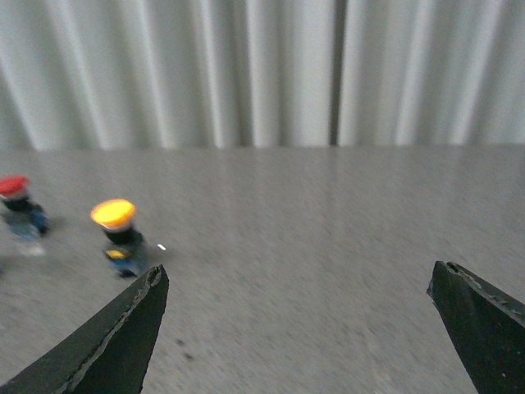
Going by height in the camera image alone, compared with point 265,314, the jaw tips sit higher.
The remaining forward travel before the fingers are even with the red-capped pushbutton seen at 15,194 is 257 millimetres.
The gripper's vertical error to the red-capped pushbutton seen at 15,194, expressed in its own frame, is 115 millimetres down.
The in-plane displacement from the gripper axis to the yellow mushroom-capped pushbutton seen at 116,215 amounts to 144 millimetres to the left and 92 millimetres down.
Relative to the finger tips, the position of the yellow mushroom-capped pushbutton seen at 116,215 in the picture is higher.
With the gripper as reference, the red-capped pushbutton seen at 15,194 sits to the left.
